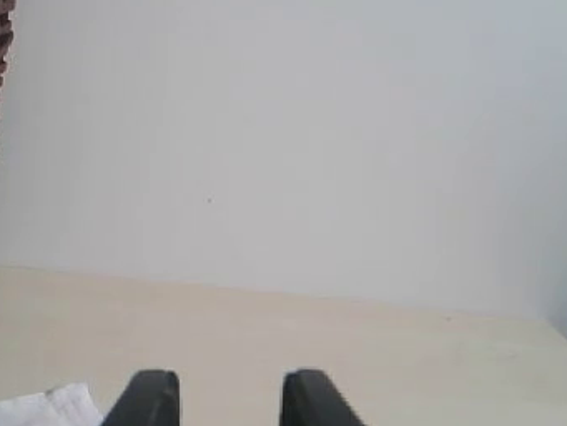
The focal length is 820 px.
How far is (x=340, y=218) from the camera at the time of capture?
66.6cm

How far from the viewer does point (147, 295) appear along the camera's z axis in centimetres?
64.0

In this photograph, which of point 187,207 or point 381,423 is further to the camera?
point 187,207

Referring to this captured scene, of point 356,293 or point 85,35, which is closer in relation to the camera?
point 85,35

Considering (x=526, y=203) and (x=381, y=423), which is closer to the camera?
(x=381, y=423)

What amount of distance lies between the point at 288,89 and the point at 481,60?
5.70 inches

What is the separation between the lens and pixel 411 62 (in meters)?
0.617

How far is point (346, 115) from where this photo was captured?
2.063 feet

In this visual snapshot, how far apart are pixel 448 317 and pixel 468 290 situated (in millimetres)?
28

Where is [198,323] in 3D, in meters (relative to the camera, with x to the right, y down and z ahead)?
(-0.064, 0.083, 0.614)

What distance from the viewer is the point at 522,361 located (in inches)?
25.94

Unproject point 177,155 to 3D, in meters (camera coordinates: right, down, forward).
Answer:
(-0.082, -0.044, 0.626)

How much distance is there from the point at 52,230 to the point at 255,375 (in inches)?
8.08

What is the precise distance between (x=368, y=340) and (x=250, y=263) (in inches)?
4.44

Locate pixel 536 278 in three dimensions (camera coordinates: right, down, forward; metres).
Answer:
(0.212, 0.055, 0.711)

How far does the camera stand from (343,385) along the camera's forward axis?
1.870 ft

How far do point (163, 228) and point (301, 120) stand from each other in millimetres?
140

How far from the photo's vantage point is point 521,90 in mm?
637

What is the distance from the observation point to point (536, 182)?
672 millimetres

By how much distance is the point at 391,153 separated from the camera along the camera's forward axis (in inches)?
25.46

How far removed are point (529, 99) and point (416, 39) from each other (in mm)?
103
